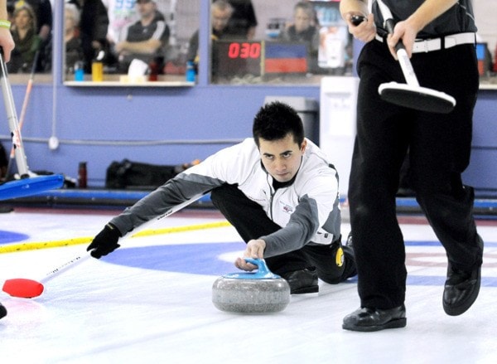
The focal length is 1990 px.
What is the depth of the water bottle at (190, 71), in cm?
1959.4
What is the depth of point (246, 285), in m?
6.99
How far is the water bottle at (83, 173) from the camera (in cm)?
1965.6
